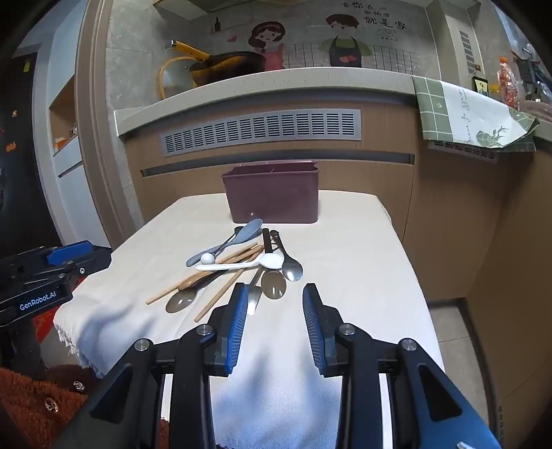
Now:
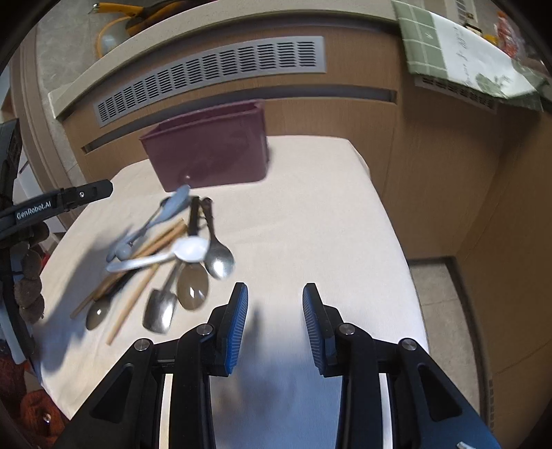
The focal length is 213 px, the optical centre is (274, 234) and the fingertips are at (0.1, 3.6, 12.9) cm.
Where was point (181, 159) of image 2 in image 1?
[253, 199]
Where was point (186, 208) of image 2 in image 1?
[259, 236]
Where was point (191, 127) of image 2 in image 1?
[266, 176]
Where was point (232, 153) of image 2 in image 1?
[295, 200]
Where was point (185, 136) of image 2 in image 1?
[262, 182]
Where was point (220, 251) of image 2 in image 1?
[293, 264]
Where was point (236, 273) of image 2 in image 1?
[305, 279]
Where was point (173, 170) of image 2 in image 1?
[244, 206]
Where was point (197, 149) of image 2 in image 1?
[270, 193]
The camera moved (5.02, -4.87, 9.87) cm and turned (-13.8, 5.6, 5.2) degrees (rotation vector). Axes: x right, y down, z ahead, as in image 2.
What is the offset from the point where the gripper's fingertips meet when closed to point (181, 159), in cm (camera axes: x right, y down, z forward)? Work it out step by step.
In image 1: (253, 199)
Lens distortion: too large to triangulate
Depth: about 27.2 cm
Right of the camera: about -13.5 cm
Down from the camera: about -10.8 cm
Offset = (right, down, depth) - fingertips = (-13.5, -10.8, 27.2) - (0.1, 3.6, 12.9) = (-13.6, -14.4, 14.3) cm
If I closed now, would that point be between the fingertips? no
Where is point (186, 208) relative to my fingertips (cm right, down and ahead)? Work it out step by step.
In image 1: (259, 236)
Lens distortion: too large to triangulate
Depth: about 27.4 cm
Right of the camera: about -12.2 cm
Down from the camera: about -3.6 cm
Offset = (right, down, depth) - fingertips = (-12.2, -3.6, 27.4) - (0.1, 3.6, 12.9) = (-12.3, -7.2, 14.5) cm
If I closed now, would that point be between the fingertips? no
